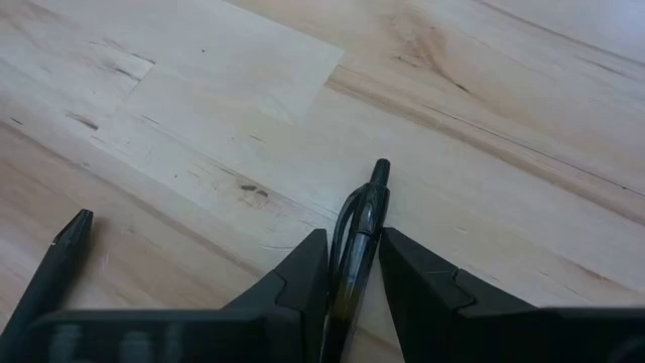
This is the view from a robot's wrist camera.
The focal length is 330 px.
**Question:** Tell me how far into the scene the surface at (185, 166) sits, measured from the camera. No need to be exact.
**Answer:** 13cm.

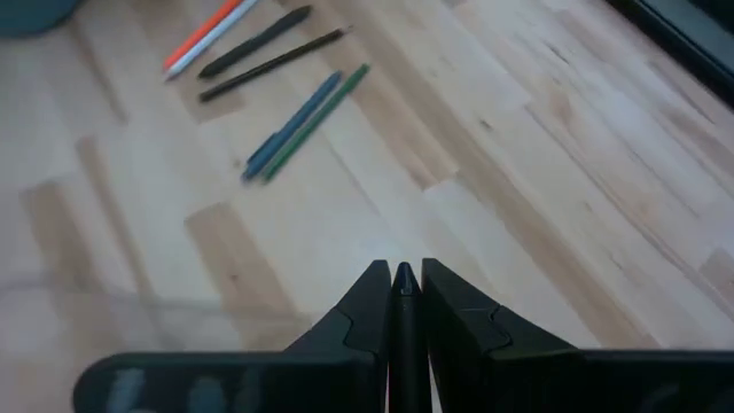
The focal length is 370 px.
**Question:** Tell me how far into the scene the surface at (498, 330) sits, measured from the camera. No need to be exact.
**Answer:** 6cm.

